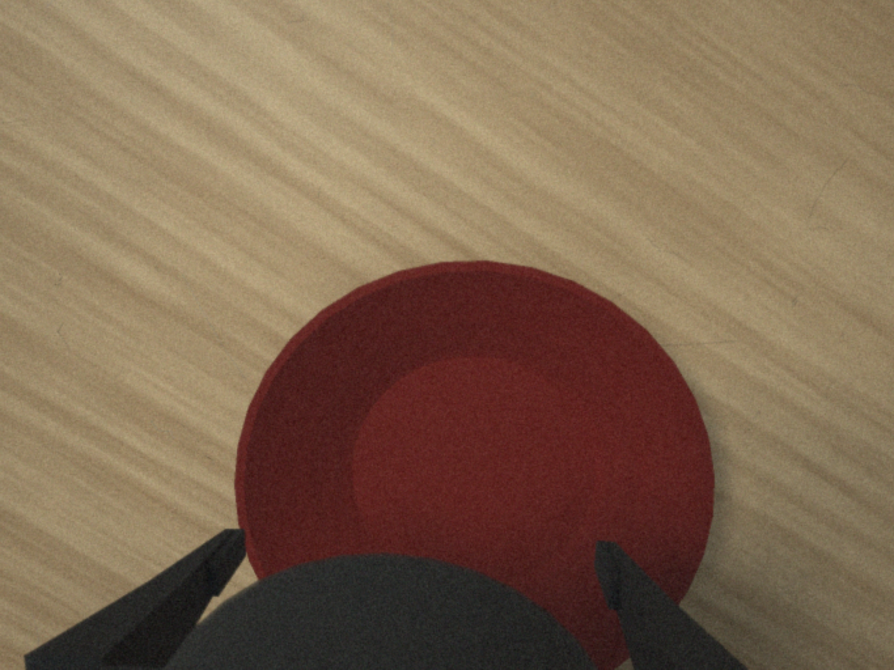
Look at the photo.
Camera view: the spot at [639, 1] left or right of the gripper? -> right
How far apart are the fingertips and the plate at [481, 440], in millimeters? Roughly is fine. -> 59 millimetres
Is the spot at [878, 330] inside 200 millimetres of the manipulator's finger tips? -> yep
In image terms, is the spot at [674, 37] left of the end effector? -> nope
Please tell me the depth of the spot at [674, 37] as seen from the camera. Report lengths in millimeters. Roughly is fine. -> 173 millimetres
How far off is the spot at [639, 1] from whoever took this picture, in millimeters? Roughly is fine. -> 172 millimetres
